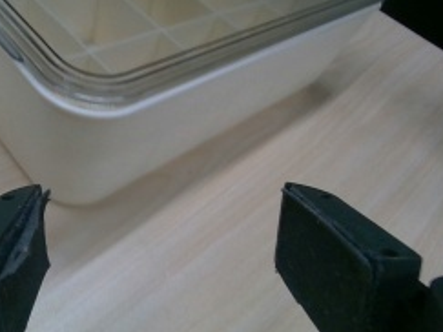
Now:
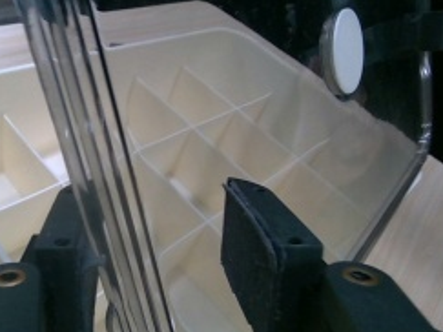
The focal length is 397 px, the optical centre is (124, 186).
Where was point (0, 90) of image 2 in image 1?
out of view
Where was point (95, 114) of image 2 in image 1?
moved
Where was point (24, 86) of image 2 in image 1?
out of view
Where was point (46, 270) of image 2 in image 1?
on the gripper
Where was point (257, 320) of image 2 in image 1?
on the gripper
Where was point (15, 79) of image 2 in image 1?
out of view
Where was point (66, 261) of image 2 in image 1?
on the gripper
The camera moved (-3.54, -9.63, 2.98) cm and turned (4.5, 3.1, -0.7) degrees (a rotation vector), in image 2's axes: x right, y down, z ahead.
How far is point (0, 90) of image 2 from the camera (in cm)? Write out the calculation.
Match in image 1: out of view, so can't triangulate
Depth ~ 22.5 cm
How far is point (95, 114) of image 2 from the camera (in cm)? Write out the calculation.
Match in image 1: it moved, so can't triangulate
Depth ~ 7.0 cm
